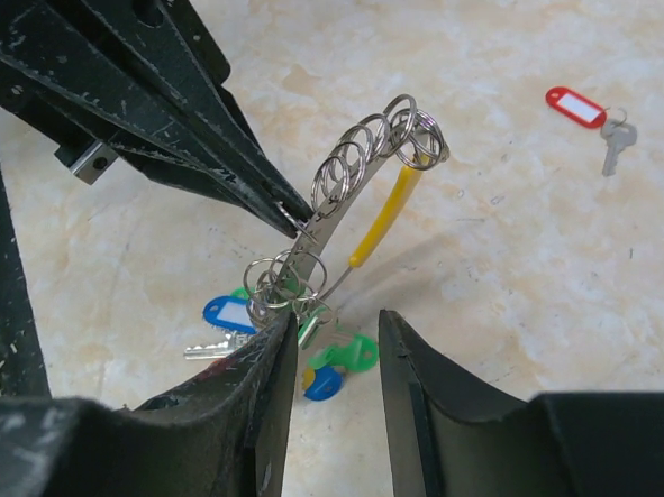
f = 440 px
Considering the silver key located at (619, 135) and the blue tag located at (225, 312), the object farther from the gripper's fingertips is the silver key.
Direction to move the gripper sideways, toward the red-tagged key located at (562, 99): right.
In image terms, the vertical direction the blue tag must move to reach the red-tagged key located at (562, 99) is up.
